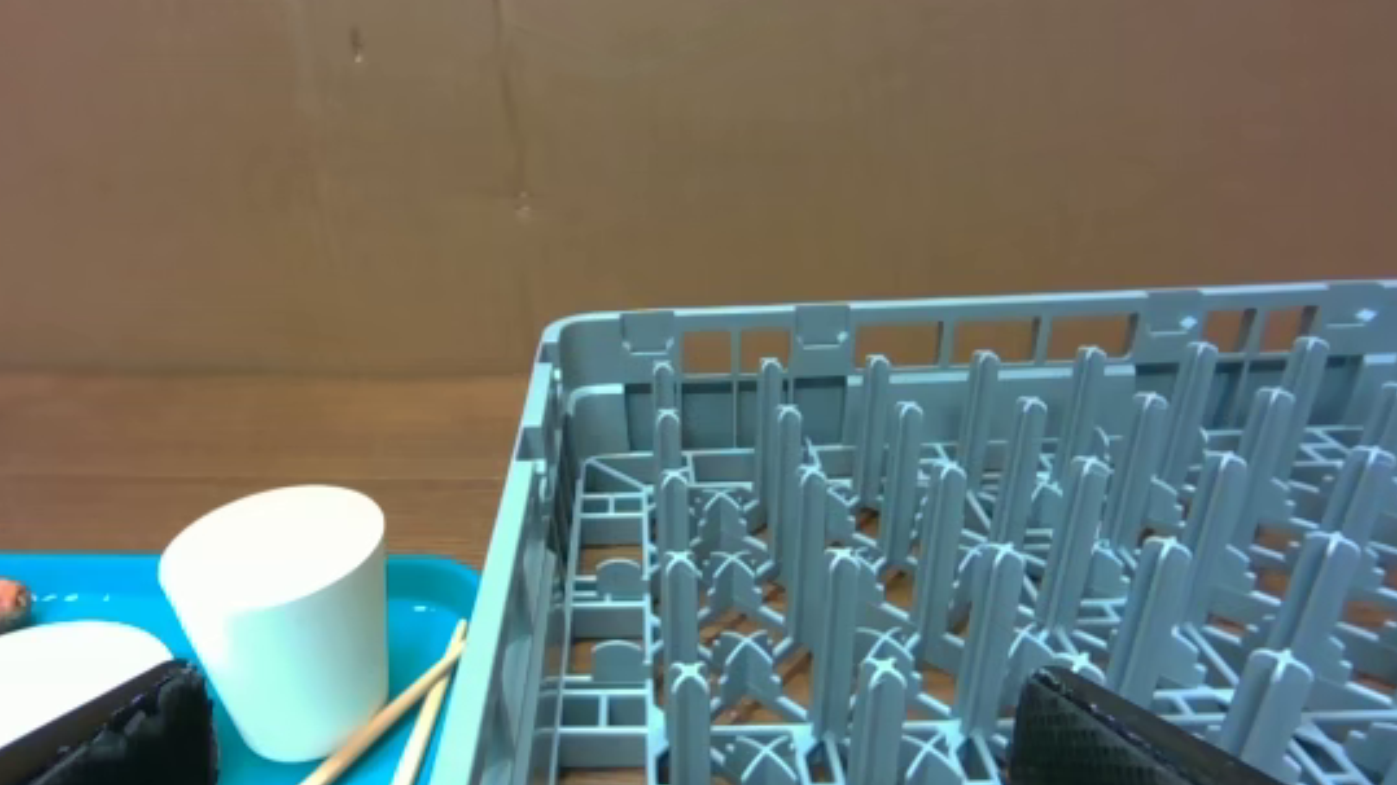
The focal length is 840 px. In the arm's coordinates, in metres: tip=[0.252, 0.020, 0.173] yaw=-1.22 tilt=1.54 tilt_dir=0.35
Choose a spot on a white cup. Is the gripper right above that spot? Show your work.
White cup: at (273, 568)
Spot straight below the gripper: below the image
Gap right in the image ≈ -0.122 m
Gap up in the image ≈ 0.165 m
Image right, in the arm's axes = (cos(yaw), sin(yaw)) = (cos(-1.22), sin(-1.22)) = (0.344, -0.939)
Image up, in the arm's axes = (-sin(yaw), cos(yaw)) = (0.939, 0.344)
Move = gap right · image right + gap up · image up = -0.122 · (0.344, -0.939) + 0.165 · (0.939, 0.344) = (0.113, 0.171) m
Goal = tip + move = (0.252, 0.020) + (0.113, 0.171) = (0.365, 0.191) m
Length of the move = √(0.113² + 0.171²) = 0.205 m
Lined up (within 0.02 m)? 0.205 ≥ 0.02, so no
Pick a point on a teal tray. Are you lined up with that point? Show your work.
Teal tray: at (89, 586)
Spot straight below the gripper: below the image
Gap right in the image ≈ -0.273 m
Gap up in the image ≈ 0.266 m
Image right, in the arm's axes = (cos(yaw), sin(yaw)) = (cos(-1.22), sin(-1.22)) = (0.344, -0.939)
Image up, in the arm's axes = (-sin(yaw), cos(yaw)) = (0.939, 0.344)
Move = gap right · image right + gap up · image up = -0.273 · (0.344, -0.939) + 0.266 · (0.939, 0.344) = (0.156, 0.348) m
Goal = tip + move = (0.252, 0.020) + (0.156, 0.348) = (0.408, 0.368) m
Length of the move = √(0.156² + 0.348²) = 0.381 m
Lined up (within 0.02 m)? 0.381 ≥ 0.02, so no
